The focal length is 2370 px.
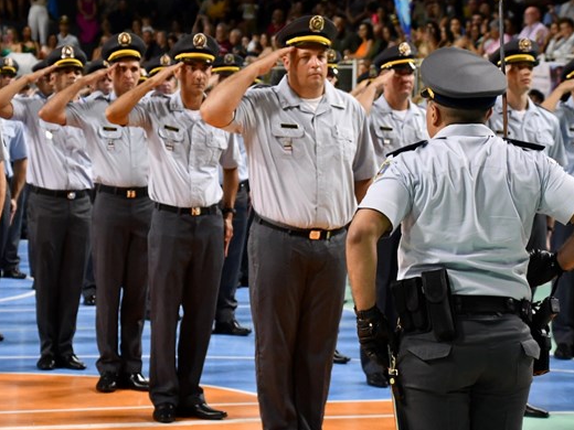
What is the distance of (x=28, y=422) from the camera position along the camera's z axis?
13957mm

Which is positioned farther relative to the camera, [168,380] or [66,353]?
[66,353]

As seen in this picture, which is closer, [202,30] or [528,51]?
[528,51]

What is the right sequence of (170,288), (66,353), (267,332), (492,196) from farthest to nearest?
(66,353)
(170,288)
(267,332)
(492,196)

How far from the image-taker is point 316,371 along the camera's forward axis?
12.2 m

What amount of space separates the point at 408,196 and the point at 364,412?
7236 millimetres

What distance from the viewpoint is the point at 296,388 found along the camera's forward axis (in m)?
12.3

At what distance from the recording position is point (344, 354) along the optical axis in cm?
1886

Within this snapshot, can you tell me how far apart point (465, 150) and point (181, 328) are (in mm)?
6910

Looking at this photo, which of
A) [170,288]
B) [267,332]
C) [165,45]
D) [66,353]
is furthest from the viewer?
[165,45]

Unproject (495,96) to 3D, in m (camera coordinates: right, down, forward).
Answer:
(0.69, -0.40, 7.92)

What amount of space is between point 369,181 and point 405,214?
5.12 metres

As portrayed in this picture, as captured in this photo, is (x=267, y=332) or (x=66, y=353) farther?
(x=66, y=353)

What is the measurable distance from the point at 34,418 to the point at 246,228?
8.31m

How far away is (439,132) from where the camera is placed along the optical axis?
26.4 ft

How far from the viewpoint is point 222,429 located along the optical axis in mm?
13802

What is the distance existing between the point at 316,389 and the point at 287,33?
185cm

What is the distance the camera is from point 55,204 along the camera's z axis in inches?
701

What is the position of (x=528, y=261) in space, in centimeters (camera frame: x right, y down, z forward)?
(83, 16, 813)

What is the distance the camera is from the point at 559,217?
26.7ft

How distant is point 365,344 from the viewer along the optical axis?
790 cm

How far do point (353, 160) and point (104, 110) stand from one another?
4289mm

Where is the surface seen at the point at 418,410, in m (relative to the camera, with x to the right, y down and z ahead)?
(0.43, 0.64, 7.74)
